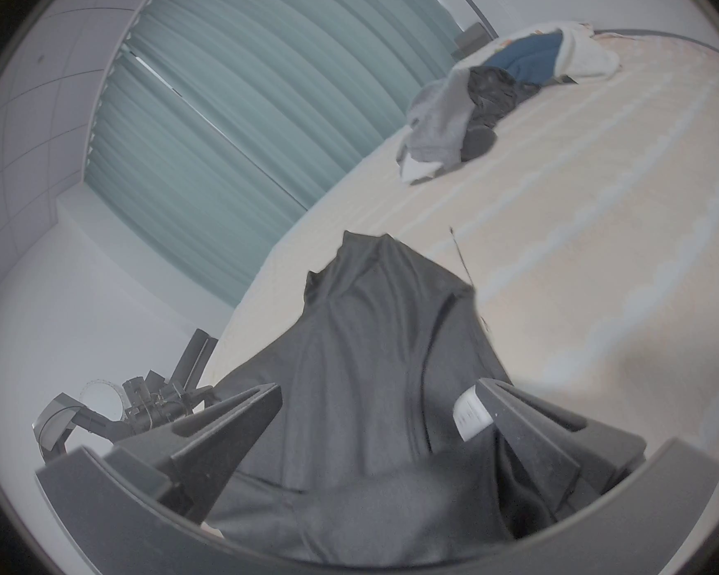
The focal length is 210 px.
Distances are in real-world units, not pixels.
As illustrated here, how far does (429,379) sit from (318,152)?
1.581 metres

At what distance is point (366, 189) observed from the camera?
1.857 ft

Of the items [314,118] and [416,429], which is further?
[314,118]

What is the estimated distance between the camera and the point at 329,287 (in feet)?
1.097

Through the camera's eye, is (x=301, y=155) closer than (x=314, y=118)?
No

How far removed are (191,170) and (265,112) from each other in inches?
31.22

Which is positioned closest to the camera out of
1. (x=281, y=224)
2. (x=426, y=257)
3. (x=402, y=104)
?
(x=426, y=257)

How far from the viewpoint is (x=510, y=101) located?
0.823 feet

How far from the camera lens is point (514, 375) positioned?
0.328ft

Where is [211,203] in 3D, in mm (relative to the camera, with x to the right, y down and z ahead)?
(-1278, -706, 1550)

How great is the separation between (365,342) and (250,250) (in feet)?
6.605

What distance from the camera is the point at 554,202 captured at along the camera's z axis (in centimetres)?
13.0

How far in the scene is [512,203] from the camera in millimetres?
168

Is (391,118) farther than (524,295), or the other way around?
(391,118)

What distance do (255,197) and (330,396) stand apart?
5.808ft

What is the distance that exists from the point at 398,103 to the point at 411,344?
1.553 metres

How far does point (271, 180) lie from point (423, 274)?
5.425 feet

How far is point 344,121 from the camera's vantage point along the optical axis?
1.177 metres

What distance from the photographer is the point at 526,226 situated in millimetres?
144

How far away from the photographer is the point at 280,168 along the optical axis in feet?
4.554

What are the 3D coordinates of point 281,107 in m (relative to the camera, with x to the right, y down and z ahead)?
(-0.537, -1.185, 1.103)

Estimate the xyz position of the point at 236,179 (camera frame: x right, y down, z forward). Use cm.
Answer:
(-97.4, -83.2, 143.5)

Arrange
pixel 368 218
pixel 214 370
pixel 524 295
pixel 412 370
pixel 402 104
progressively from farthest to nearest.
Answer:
pixel 402 104 → pixel 214 370 → pixel 368 218 → pixel 412 370 → pixel 524 295
